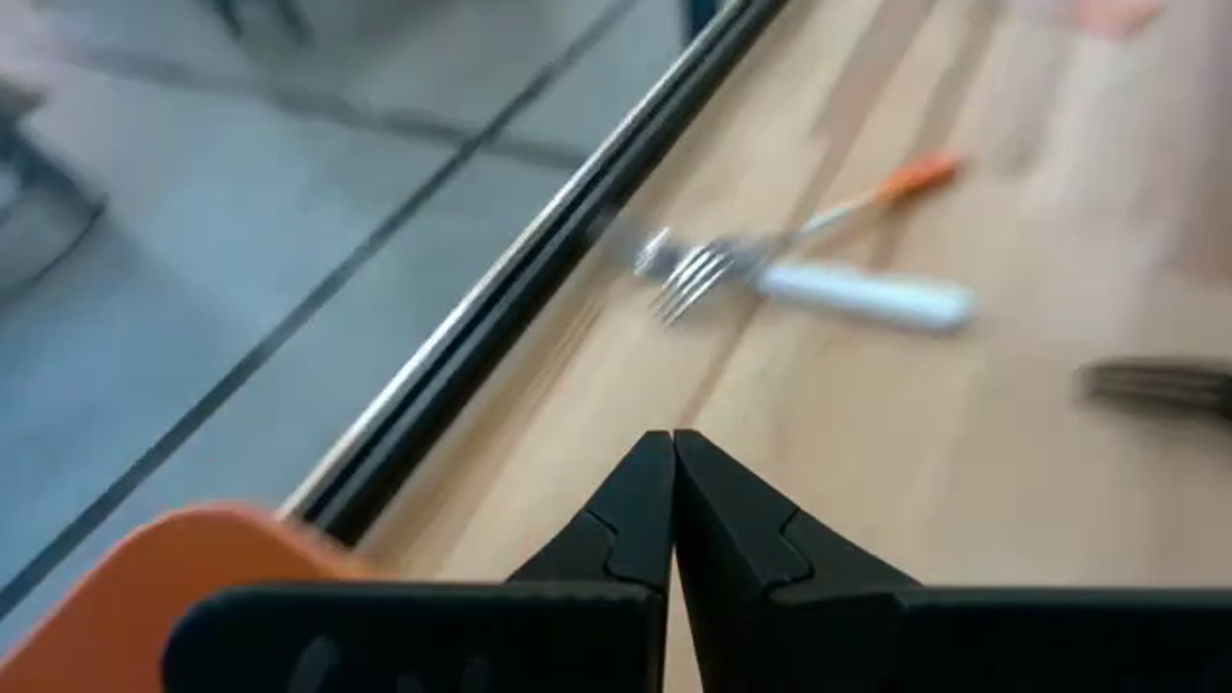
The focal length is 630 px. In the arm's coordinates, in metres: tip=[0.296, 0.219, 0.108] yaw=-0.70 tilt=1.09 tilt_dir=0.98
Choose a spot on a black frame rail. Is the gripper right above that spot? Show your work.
Black frame rail: at (520, 289)
Spot straight below the gripper: (733, 655)
Error right in the image ≈ -0.077 m
Error up in the image ≈ 0.156 m
Image right, in the arm's axes = (cos(yaw), sin(yaw)) = (cos(-0.70), sin(-0.70)) = (0.765, -0.644)
Image up, in the arm's axes = (-sin(yaw), cos(yaw)) = (0.644, 0.765)
Move = error right * image right + error up * image up = -0.077 * (0.765, -0.644) + 0.156 * (0.644, 0.765) = (0.042, 0.169) m
Target = tip + move = (0.296, 0.219) + (0.042, 0.169) = (0.338, 0.388) m
Length of the move = sqrt(0.042^2 + 0.169^2) = 0.174 m
Lined up (within 0.02 m)? 0.174 >= 0.02, so no
